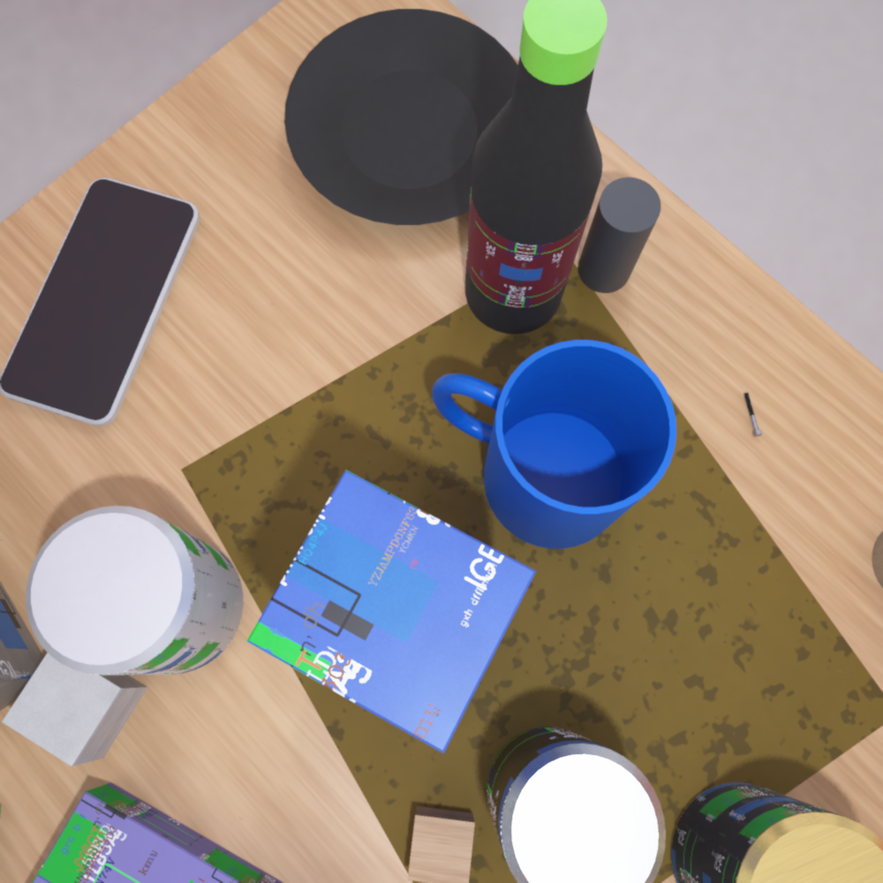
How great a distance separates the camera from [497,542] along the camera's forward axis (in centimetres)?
50.1

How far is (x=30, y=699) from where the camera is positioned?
0.44 m

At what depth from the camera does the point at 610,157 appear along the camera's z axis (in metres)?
0.56

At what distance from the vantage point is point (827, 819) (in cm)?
36.4

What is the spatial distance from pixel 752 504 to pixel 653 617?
88 millimetres

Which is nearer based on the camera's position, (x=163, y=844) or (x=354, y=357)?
(x=163, y=844)

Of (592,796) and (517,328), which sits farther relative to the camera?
(517,328)

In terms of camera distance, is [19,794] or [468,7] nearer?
[19,794]

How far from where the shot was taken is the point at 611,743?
474 millimetres

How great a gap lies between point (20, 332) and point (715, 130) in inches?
48.02

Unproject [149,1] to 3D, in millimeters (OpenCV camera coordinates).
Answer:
(-492, -743, 1489)

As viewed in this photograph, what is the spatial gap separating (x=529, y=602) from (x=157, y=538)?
0.682ft

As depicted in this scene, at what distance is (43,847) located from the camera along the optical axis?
461 millimetres

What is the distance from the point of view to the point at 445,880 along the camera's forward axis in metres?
0.43

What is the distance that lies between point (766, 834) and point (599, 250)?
0.995 feet

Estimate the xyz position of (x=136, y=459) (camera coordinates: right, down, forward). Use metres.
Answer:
(-0.178, 0.011, 0.514)

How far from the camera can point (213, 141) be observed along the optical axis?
1.859 ft
